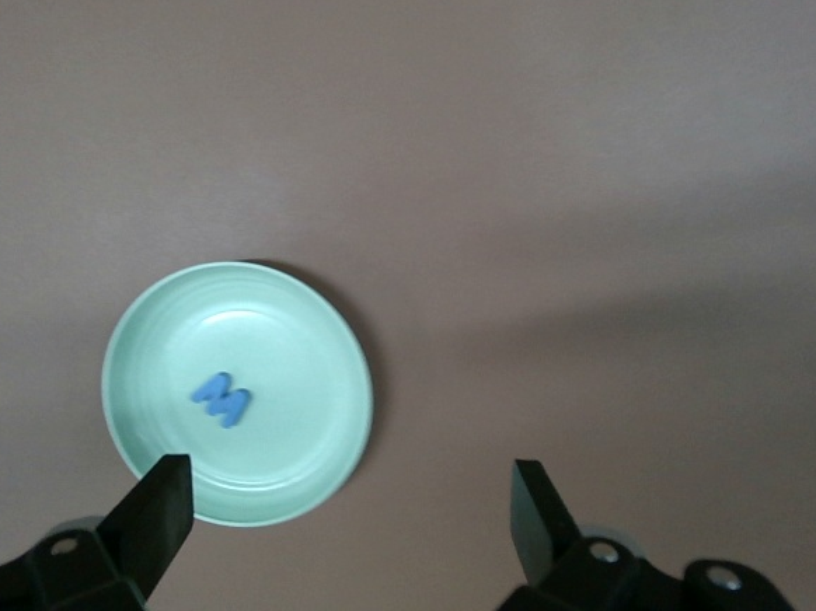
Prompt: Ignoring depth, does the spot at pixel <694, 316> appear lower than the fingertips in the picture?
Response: No.

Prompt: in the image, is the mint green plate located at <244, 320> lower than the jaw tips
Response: No.

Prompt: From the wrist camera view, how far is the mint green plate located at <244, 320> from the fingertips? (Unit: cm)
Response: Around 26.7 cm, I'd say.

